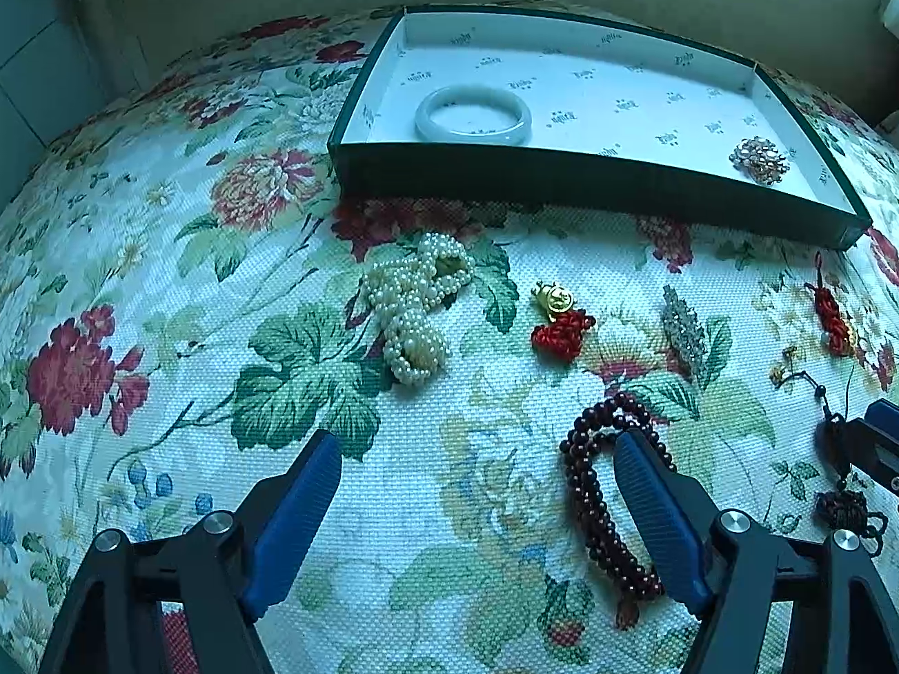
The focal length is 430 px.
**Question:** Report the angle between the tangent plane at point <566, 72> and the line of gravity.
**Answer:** 89 degrees

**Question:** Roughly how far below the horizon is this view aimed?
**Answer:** 62 degrees

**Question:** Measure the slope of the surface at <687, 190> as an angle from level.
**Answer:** 85 degrees

